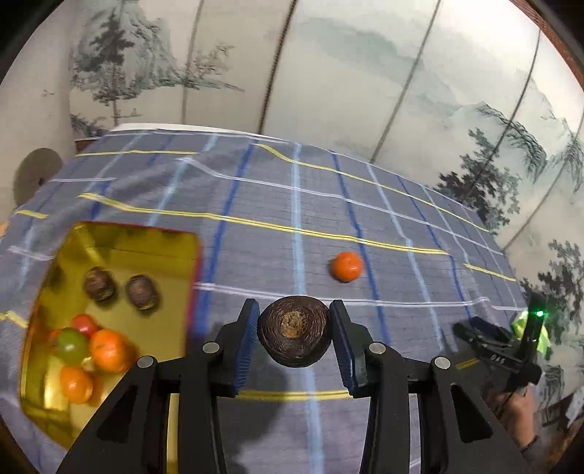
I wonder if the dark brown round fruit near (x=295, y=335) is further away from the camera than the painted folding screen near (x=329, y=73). No.
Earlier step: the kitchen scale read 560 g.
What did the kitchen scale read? The kitchen scale read 560 g.
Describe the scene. A black gripper holds a dark round item above a table with a striped cloth. An open yellow box of round, fruit-like items sits on the left, and an orange one lies alone on the cloth. Behind the table are pale panels with painted trees, and another black gripper is at the right.
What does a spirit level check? Whether a surface is level or plumb
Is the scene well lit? Yes, the scene is bright enough to see the objects clearly.
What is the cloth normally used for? Covering and protecting a table
